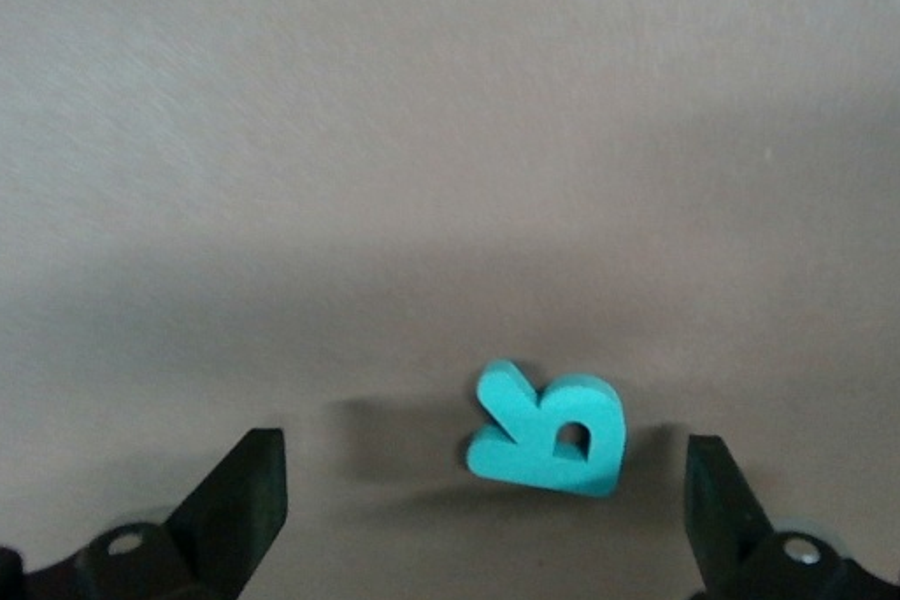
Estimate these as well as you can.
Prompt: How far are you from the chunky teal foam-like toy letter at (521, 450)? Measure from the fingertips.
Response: 0.021 metres

